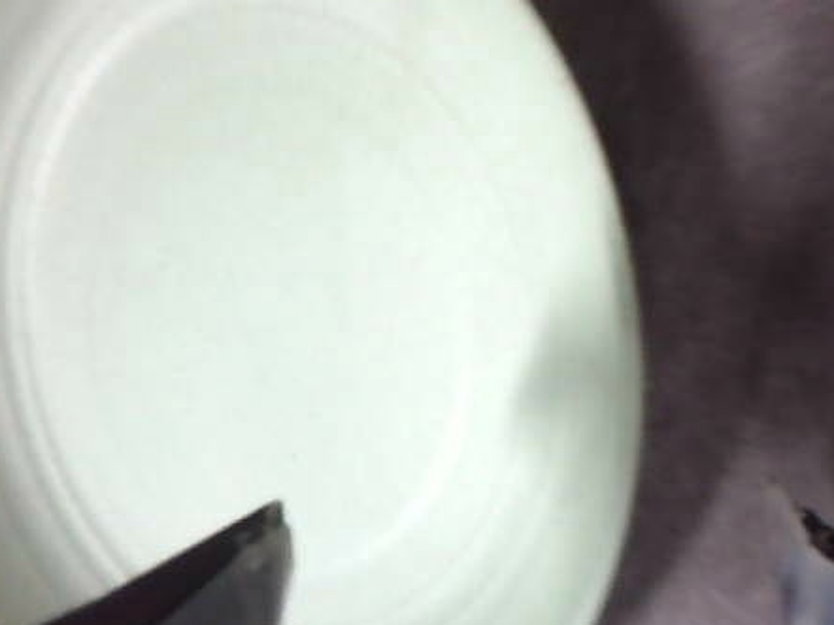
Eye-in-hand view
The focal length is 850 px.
hand lateral shift for the plate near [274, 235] = 0.054 m to the left.
the plate along-axis offset from the jaw tips = 0.059 m.
